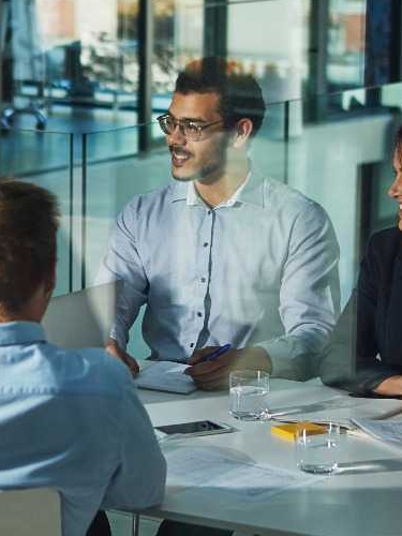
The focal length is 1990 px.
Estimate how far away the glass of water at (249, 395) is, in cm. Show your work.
Edge pixels: (249, 370), (249, 421)
Actual size ≈ 10.1 cm
Size in the image = 421 − 370 = 51 px
Depth = focal length × actual size / size in the image = 1990 × 10.1 / 51 = 394.1 cm
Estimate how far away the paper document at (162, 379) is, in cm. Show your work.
Edge pixels: (134, 379), (197, 387)
Actual size ≈ 13.9 cm
Size in the image = √((197 − 134)² + (387 − 379)²) = 64 px
Depth = focal length × actual size / size in the image = 1990 × 13.9 / 64 = 432.2 cm
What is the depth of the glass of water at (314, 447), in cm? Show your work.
Edge pixels: (317, 423), (317, 473)
Actual size ≈ 8.4 cm
Size in the image = 473 − 423 = 50 px
Depth = focal length × actual size / size in the image = 1990 × 8.4 / 50 = 334.3 cm
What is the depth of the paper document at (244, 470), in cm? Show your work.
Edge pixels: (165, 460), (324, 479)
Actual size ≈ 26.5 cm
Size in the image = √((324 − 165)² + (479 − 460)²) = 160 px
Depth = focal length × actual size / size in the image = 1990 × 26.5 / 160 = 329.6 cm
